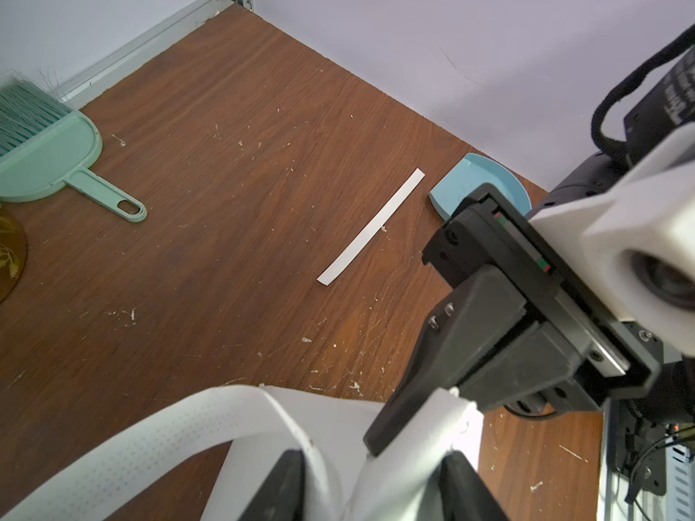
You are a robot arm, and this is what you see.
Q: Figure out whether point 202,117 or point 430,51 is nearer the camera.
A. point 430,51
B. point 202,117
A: B. point 202,117
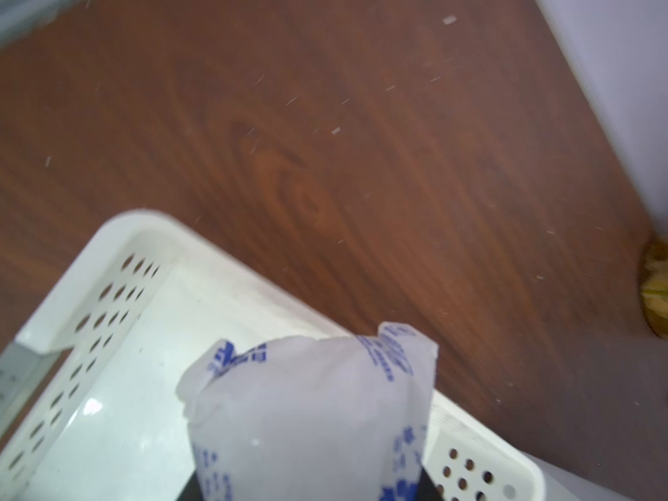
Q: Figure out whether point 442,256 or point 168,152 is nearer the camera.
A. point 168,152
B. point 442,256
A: A. point 168,152
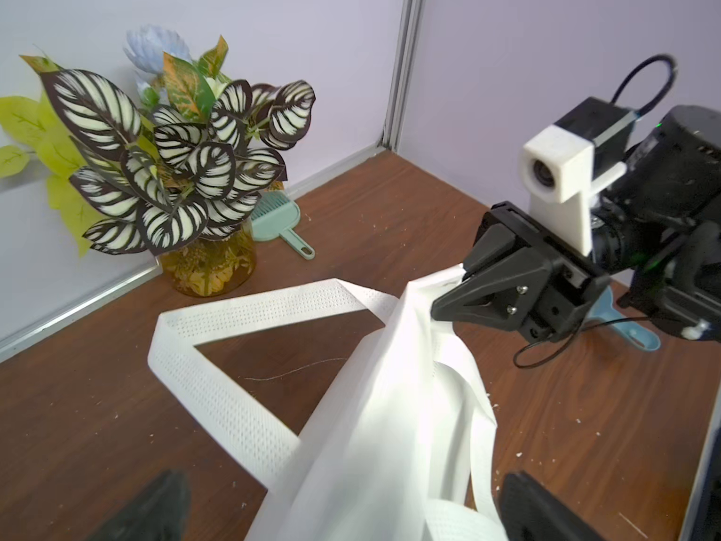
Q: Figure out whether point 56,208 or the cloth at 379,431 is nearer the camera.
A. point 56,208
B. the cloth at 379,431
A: B. the cloth at 379,431
